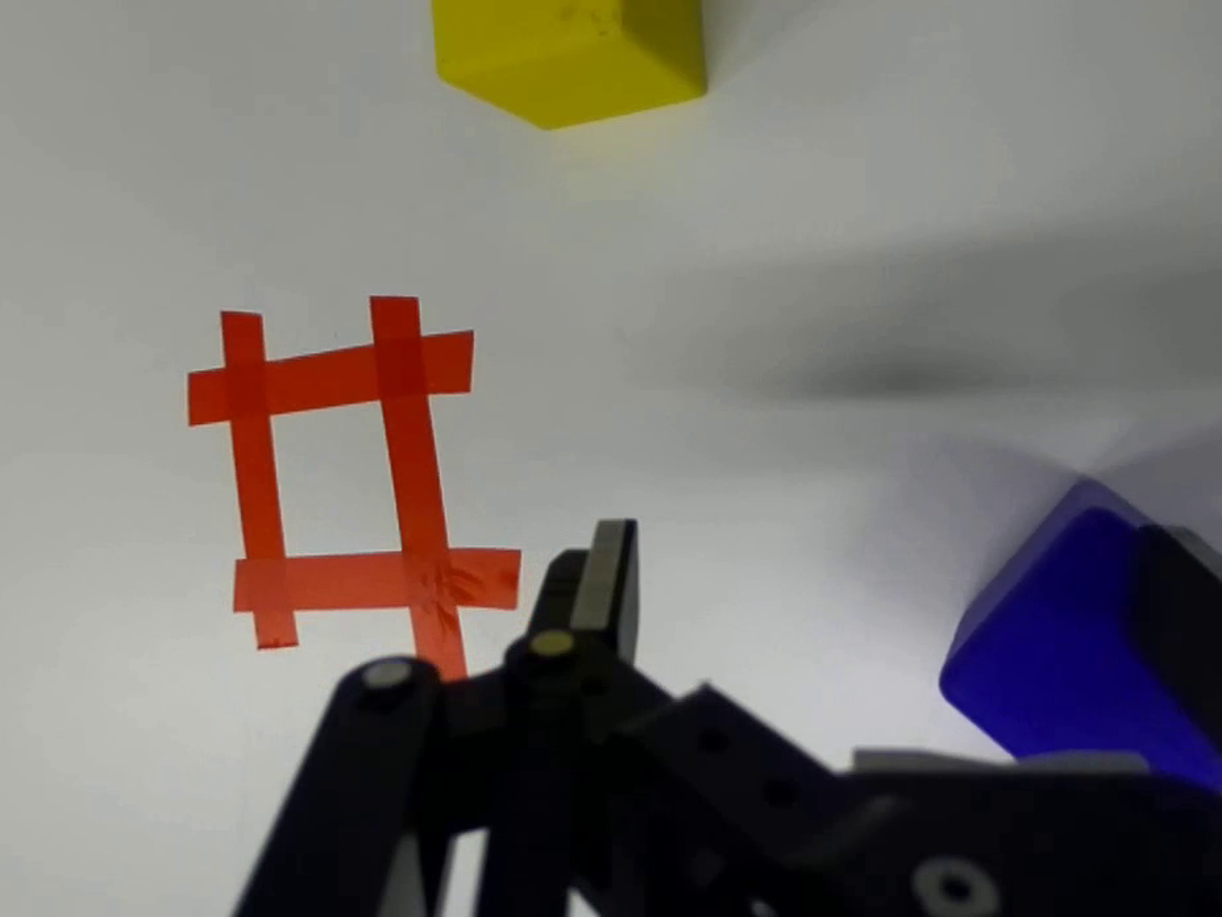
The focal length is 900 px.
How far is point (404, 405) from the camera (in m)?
0.282
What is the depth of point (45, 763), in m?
0.359
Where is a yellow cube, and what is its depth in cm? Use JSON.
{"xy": [568, 42], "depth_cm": 19.9}
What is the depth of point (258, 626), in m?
0.312
